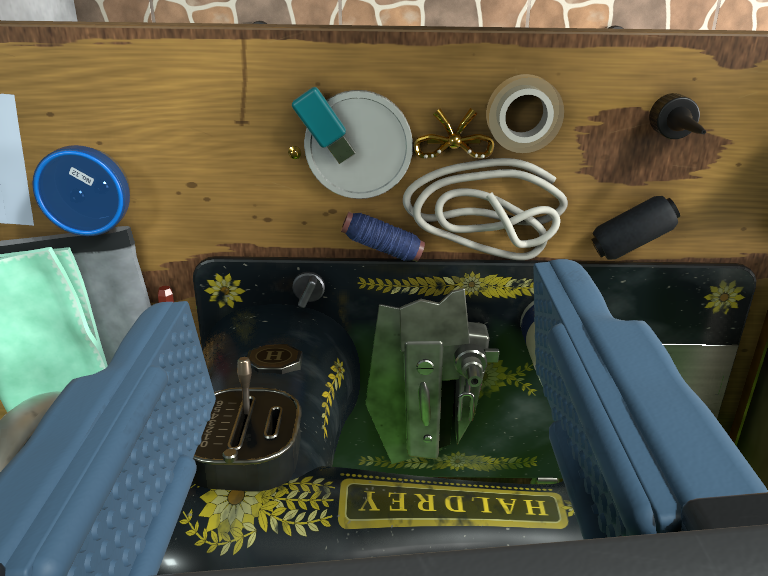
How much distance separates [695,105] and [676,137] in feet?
0.064

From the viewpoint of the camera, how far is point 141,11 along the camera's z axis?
1.068m

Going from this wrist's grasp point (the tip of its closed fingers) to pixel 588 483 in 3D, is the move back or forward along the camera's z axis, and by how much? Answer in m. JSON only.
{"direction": "back", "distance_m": 0.042}

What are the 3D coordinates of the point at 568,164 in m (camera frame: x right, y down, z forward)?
(0.113, -0.076, 0.403)

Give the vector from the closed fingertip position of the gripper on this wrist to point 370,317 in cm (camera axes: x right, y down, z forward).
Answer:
(-0.5, 0.9, 29.1)

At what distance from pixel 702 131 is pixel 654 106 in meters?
0.045

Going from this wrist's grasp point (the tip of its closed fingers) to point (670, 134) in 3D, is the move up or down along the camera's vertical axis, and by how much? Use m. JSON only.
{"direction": "up", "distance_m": 0.100}

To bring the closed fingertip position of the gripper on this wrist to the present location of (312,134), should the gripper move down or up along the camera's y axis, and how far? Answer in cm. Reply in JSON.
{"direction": "up", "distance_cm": 10.0}

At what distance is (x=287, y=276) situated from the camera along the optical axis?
431 mm

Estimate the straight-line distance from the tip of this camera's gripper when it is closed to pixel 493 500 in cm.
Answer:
20.9

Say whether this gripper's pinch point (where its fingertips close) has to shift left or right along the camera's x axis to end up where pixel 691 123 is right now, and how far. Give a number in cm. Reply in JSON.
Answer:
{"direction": "right", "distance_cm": 17.1}

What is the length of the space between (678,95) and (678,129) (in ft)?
0.066

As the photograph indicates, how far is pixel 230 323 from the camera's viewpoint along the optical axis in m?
0.435

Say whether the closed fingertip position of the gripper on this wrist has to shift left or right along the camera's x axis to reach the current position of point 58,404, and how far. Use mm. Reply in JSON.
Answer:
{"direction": "left", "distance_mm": 53}

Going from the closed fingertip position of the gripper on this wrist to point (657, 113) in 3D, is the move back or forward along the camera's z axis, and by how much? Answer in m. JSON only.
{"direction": "forward", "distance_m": 0.224}

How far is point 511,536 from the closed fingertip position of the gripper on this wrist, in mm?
207

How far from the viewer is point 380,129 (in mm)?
390

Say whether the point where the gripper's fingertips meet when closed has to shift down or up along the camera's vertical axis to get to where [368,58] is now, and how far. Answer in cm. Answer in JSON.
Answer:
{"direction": "up", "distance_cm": 14.2}

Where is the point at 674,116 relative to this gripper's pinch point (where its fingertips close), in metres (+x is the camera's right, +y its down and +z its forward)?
(0.168, -0.108, 0.218)

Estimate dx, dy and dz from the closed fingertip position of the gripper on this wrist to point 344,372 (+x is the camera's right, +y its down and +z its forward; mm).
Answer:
(-22, 45, 280)
